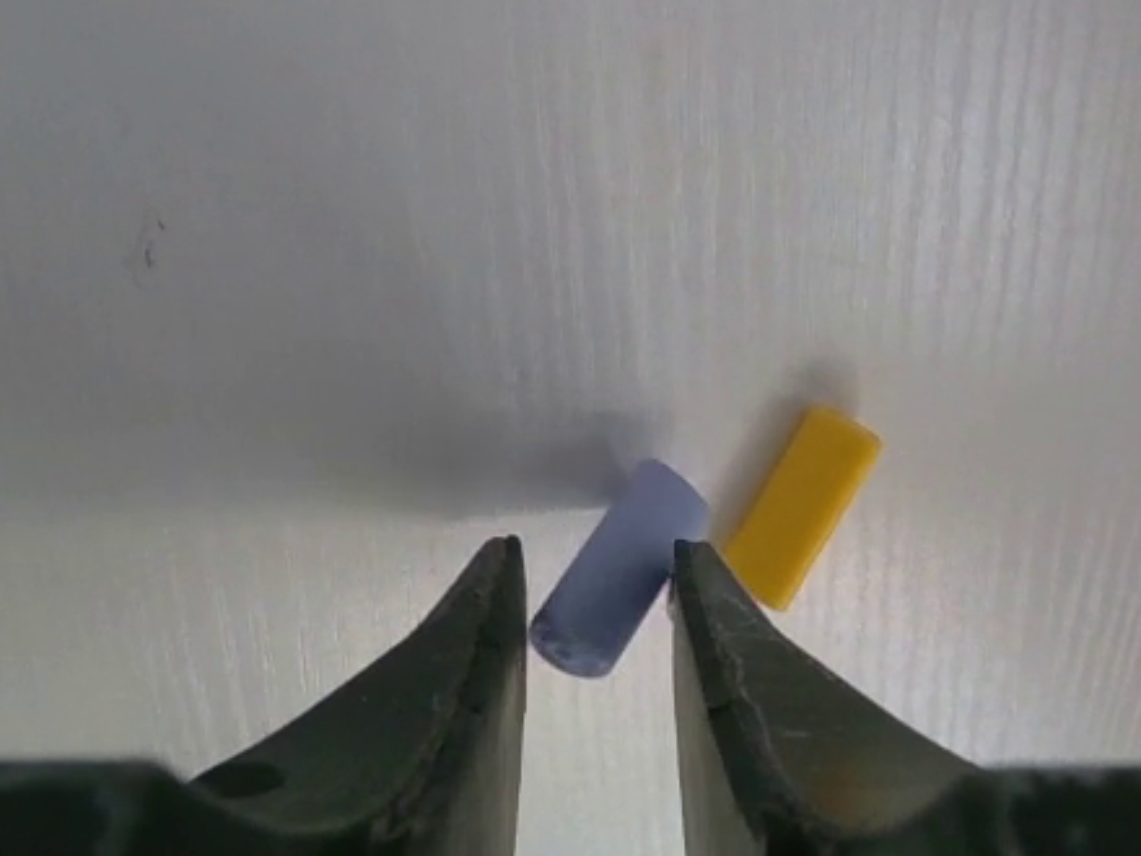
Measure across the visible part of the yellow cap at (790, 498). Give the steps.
True span ≈ 1.4 cm
Endpoints: (760, 480), (837, 528)
Apparent span = √((837 - 760)² + (528 - 480)²) = 91 px
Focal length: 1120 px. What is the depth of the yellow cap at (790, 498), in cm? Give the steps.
Distance from the camera = focal length · true span / apparent span = 1120 · 1.4 / 91 = 17.2 cm
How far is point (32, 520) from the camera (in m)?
0.130
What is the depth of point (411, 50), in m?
0.124
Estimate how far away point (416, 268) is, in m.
0.135
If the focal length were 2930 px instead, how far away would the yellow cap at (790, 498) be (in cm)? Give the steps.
Distance from the camera = focal length · true span / apparent span = 2930 · 1.4 / 91 = 45.1 cm
